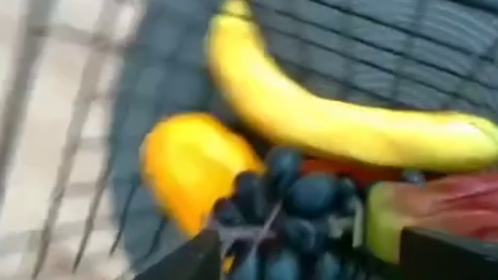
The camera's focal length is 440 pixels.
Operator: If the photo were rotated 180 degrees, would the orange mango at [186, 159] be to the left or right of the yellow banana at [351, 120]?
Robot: Right.
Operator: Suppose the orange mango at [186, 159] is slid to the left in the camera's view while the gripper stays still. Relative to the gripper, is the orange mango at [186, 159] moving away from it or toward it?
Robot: Away from it.
